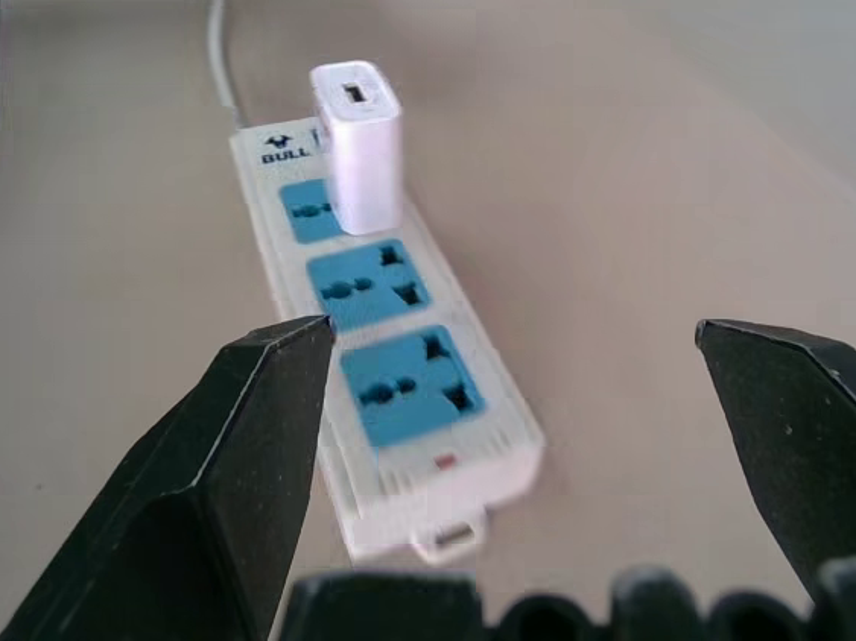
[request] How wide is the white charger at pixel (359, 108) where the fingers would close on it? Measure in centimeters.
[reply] 2.5 cm
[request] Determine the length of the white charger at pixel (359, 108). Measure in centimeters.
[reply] 6.0 cm
